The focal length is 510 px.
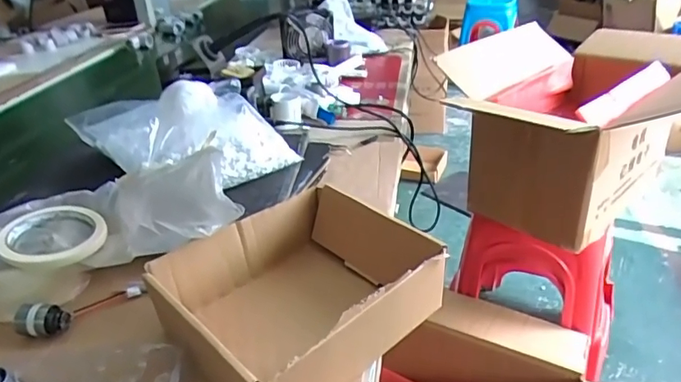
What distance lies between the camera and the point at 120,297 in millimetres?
507

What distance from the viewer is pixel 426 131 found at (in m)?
2.564

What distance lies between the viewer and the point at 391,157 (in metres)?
0.765

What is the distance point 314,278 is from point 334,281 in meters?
0.022

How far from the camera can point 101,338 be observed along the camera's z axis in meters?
0.464

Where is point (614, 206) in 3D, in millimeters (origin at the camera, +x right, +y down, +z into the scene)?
(509, 30, 937)

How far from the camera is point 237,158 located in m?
0.584

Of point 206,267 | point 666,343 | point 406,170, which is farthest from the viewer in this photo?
point 406,170

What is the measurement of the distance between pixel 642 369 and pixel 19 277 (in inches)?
53.68

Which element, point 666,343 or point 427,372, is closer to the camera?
point 427,372

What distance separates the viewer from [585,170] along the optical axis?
843 millimetres

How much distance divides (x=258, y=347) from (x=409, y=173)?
165.9 centimetres

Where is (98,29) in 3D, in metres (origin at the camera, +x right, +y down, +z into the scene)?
(-0.740, -0.492, 1.542)

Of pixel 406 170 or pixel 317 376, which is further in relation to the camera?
pixel 406 170

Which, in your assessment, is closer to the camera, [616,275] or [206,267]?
[206,267]

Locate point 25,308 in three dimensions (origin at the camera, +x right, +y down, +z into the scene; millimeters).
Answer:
(-293, 109, 469)

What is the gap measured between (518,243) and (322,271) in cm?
64.4

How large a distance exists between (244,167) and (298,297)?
0.565ft

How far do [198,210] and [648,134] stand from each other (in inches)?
35.54

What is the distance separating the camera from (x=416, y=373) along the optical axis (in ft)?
3.532

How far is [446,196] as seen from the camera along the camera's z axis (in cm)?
199.6

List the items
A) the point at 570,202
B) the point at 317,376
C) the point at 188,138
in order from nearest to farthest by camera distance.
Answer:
1. the point at 317,376
2. the point at 188,138
3. the point at 570,202

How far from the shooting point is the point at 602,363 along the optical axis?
1271 mm
